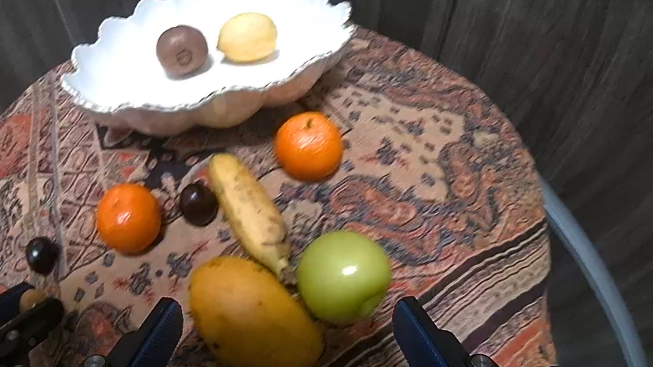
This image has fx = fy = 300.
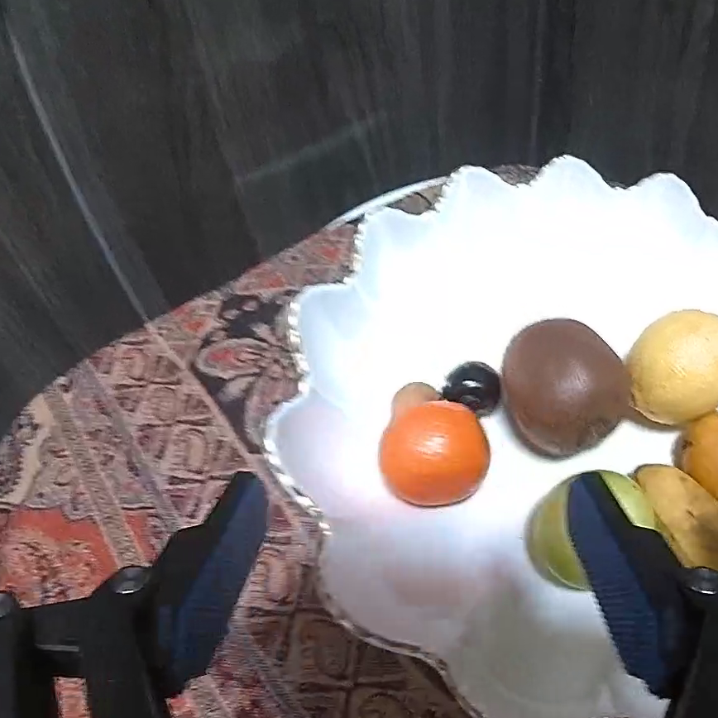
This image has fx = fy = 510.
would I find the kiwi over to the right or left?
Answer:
Right
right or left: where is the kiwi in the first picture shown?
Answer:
Left
